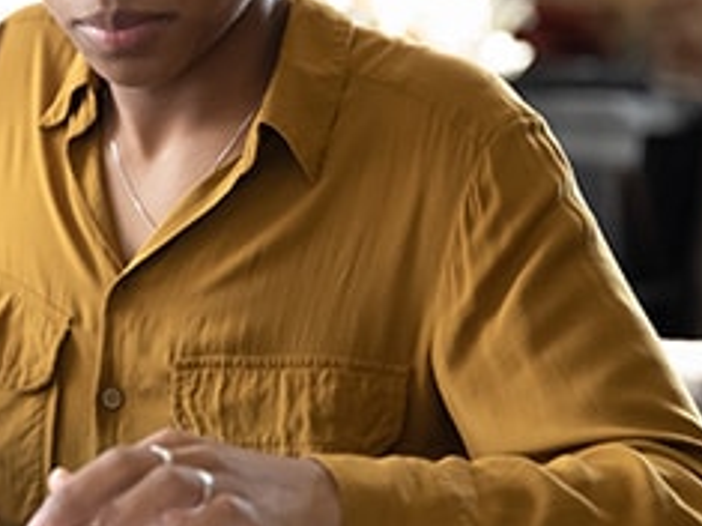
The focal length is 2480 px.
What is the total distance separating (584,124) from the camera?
15.1 feet

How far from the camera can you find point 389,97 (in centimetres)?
166

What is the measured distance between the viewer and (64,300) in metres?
1.70

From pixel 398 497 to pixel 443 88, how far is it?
41 cm

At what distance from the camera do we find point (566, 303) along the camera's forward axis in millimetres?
1514

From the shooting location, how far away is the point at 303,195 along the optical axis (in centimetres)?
165

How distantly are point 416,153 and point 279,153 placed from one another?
9cm

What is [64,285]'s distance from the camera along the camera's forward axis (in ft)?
5.60

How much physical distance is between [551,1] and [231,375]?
164 inches

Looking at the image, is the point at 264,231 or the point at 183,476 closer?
the point at 183,476

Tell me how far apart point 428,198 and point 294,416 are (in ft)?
0.55

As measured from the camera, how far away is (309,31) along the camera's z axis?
5.59ft

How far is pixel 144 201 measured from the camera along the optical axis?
5.61ft

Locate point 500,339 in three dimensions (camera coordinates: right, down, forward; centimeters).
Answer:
(9, 5, 153)

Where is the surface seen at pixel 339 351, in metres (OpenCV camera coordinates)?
(-0.01, 0.06, 1.62)

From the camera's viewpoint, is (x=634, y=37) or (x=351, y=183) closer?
(x=351, y=183)

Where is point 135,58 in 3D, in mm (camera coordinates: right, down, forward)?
(-137, -131, 1580)

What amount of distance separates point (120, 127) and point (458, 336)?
13.0 inches

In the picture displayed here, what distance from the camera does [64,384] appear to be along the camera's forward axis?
5.56 ft

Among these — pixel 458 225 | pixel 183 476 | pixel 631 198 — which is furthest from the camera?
pixel 631 198

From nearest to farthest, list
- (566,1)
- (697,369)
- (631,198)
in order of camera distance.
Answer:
(697,369)
(631,198)
(566,1)

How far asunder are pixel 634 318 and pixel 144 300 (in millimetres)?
340
